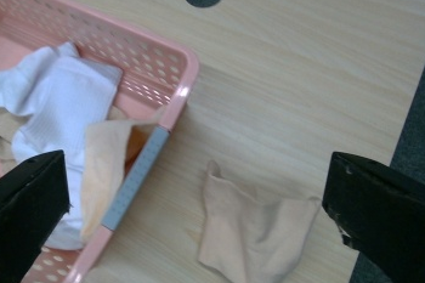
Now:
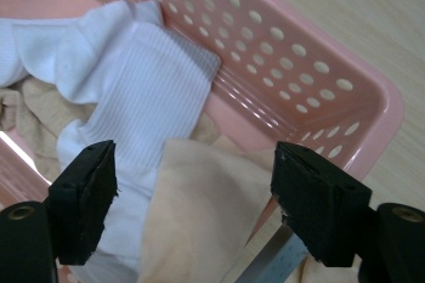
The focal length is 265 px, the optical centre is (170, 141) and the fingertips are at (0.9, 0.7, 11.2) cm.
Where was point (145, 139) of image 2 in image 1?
[73, 131]
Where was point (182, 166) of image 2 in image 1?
[96, 140]
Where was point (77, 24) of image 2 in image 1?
[16, 67]
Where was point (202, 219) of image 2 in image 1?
[116, 174]
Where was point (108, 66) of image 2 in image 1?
[41, 88]
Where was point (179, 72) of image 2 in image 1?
[90, 82]
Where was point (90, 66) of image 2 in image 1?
[27, 89]
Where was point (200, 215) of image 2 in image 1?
[115, 171]
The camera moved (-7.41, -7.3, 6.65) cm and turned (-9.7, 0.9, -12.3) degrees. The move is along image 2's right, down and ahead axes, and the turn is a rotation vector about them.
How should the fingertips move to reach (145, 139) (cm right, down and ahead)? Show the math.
Match in image 1: (73, 131)
Lens distortion: small
With the camera's turn undone = (73, 131) rotated by (9.7, -0.9, 12.3) degrees = (75, 64)
Parallax in y = 64 - 139 = -75 px
Pixels from centre = 64 - 141 = -77 px
Depth = (focal length × move down - pixels from centre × move ahead) / parallax = (265 × (-7.3) - (-77) × 6.65) / (-75) = (-1934.5 - (-512.05)) / (-75) = -1422.45 / (-75) = 19.0 cm
Right of the camera = (x - centre x) × depth / focal length = (145 - 170) × 19.0 / 265 = -1.8 cm
Down from the camera = (y - centre y) × depth / focal length = (139 - 141) × 19.0 / 265 = -0.1 cm
From the fingertips = (right, down, depth) - fingertips = (-1.8, -0.1, 19.0) - (0.9, 0.7, 11.2) = (-2.7, -0.8, 7.8) cm
Would closing now pinch that exact spot? no
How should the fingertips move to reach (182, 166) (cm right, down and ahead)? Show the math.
Match in image 1: (96, 140)
Lens distortion: small
With the camera's turn undone = (96, 140) rotated by (9.7, -0.9, 12.3) degrees = (97, 78)
Parallax in y = 78 - 166 = -88 px
Pixels from centre = 78 - 141 = -63 px
Depth = (focal length × move down - pixels from centre × move ahead) / parallax = (265 × (-7.3) - (-63) × 6.65) / (-88) = (-1934.5 - (-418.95)) / (-88) = -1515.55 / (-88) = 17.2 cm
Right of the camera = (x - centre x) × depth / focal length = (182 - 170) × 17.2 / 265 = 0.8 cm
Down from the camera = (y - centre y) × depth / focal length = (166 - 141) × 17.2 / 265 = 1.6 cm
From the fingertips = (right, down, depth) - fingertips = (0.8, 1.6, 17.2) - (0.9, 0.7, 11.2) = (-0.1, 0.9, 6.0) cm
Would closing now pinch that exact spot? no
